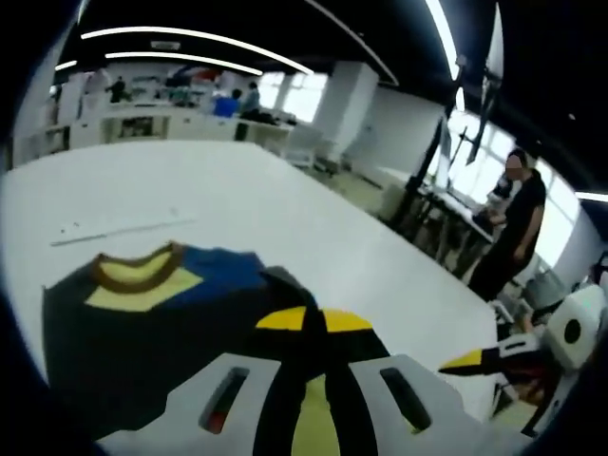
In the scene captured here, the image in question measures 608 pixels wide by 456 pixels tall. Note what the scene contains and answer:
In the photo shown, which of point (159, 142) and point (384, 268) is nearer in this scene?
point (384, 268)

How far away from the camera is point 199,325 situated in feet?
0.504

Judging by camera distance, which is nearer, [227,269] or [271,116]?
[227,269]

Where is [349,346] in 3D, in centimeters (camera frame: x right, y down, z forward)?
(1.5, 4.9, 7.0)

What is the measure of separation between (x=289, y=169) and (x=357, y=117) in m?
3.891

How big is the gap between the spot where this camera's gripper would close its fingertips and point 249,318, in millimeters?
97

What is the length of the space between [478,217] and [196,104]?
5599 mm

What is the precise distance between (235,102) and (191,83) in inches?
148.25

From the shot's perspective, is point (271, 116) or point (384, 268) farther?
point (271, 116)

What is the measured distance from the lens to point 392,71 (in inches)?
124.50

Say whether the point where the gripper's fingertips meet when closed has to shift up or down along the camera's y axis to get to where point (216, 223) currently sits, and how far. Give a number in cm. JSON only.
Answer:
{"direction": "up", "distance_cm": 5.0}

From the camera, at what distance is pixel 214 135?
1845mm

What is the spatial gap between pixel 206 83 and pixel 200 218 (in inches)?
235.46

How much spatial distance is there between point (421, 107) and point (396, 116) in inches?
23.91

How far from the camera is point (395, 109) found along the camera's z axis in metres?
3.622

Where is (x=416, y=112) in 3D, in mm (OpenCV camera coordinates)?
(2193, -2315, 3360)

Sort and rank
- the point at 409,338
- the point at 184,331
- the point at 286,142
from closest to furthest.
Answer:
1. the point at 184,331
2. the point at 409,338
3. the point at 286,142

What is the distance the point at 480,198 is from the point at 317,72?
4798 millimetres

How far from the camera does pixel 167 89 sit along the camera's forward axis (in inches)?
130.82

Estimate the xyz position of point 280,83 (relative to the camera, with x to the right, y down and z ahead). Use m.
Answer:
(-0.904, -4.085, 4.832)

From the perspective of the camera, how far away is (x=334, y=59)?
3592 mm

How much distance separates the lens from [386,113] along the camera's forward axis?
3765 mm

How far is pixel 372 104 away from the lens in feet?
12.840

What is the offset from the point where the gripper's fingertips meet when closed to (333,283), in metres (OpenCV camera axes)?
(0.034, 0.036, 0.156)

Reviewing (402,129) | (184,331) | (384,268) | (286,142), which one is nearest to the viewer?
(184,331)

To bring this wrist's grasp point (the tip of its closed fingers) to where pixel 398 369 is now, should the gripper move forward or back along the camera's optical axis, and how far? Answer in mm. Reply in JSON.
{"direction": "back", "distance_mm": 74}

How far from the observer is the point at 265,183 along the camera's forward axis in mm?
524
